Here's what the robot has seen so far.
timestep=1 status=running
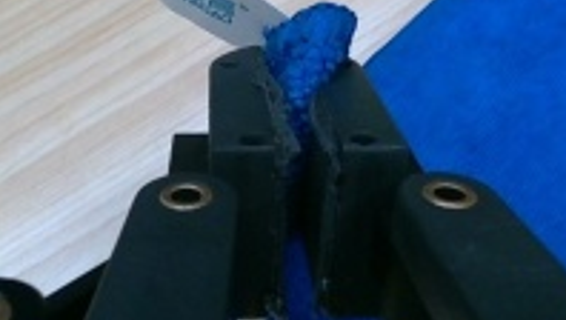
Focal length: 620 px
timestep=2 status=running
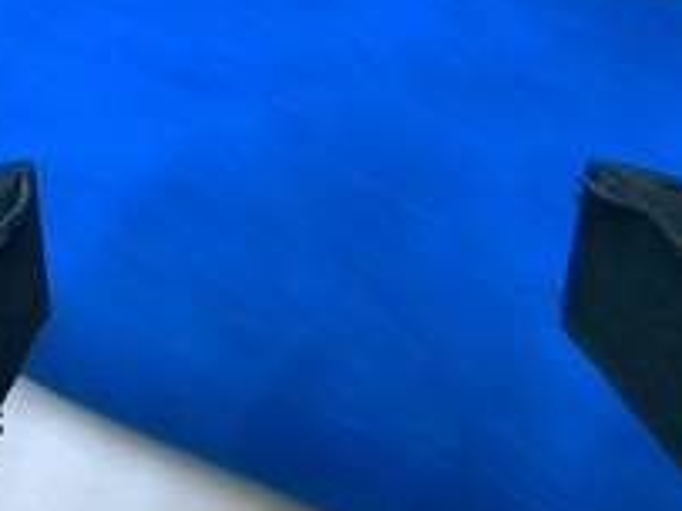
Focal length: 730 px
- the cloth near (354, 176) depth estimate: 0.176 m
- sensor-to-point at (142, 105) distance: 0.188 m
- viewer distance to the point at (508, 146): 0.179 m
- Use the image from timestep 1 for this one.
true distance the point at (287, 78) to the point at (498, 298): 0.054 m
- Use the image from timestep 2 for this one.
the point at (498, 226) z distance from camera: 0.169 m
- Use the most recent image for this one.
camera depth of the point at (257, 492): 0.144 m
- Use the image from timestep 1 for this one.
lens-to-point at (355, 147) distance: 0.083 m
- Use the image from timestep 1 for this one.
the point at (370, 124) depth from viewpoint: 0.091 m
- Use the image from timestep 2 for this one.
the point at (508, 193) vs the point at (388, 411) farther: The point at (508, 193)
